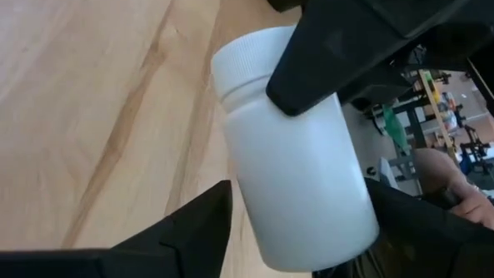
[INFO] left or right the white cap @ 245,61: Left
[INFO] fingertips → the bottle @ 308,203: 3.2 cm
